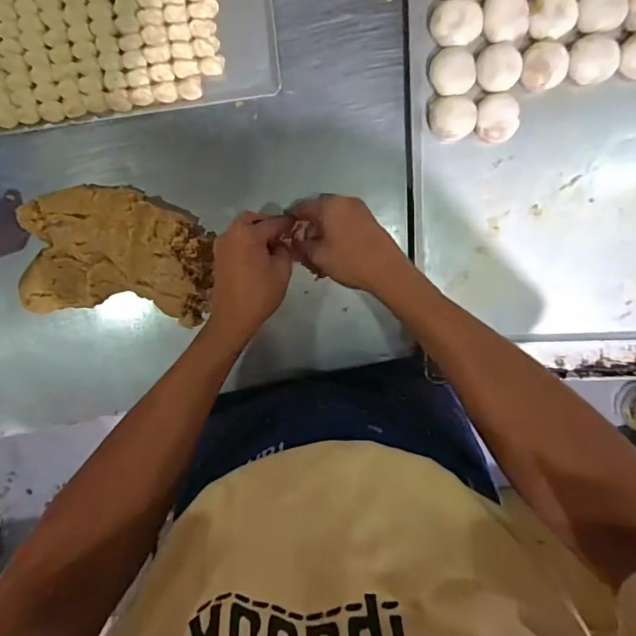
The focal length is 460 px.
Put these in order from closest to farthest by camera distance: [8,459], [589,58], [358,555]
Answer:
1. [358,555]
2. [589,58]
3. [8,459]

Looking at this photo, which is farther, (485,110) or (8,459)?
(8,459)

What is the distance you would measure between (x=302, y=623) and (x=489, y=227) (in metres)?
0.441

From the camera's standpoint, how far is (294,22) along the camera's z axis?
51.0 centimetres

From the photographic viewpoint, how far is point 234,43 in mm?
514

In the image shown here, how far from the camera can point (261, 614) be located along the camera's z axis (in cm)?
27.1

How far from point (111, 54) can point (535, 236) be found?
556 millimetres

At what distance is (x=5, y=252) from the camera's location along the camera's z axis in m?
0.572

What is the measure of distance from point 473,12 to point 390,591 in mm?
547

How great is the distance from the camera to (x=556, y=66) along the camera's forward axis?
0.500 metres

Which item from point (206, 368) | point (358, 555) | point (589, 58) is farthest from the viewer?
point (589, 58)

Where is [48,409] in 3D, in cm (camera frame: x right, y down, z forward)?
(-39.5, 13.1, 65.2)

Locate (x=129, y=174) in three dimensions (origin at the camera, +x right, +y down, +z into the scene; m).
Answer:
(-0.248, -0.190, 0.561)

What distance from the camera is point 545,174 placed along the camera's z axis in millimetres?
550

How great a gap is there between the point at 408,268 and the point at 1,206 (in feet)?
1.735

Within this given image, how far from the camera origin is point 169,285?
21.85 inches

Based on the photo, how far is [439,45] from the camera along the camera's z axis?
0.505 m

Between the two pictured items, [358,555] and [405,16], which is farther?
[405,16]

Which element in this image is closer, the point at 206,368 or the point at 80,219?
the point at 206,368

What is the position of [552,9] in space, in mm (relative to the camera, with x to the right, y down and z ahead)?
(252, -336, 490)

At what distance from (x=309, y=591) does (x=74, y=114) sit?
0.565 metres

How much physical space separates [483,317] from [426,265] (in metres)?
0.090

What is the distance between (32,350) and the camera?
0.618 metres
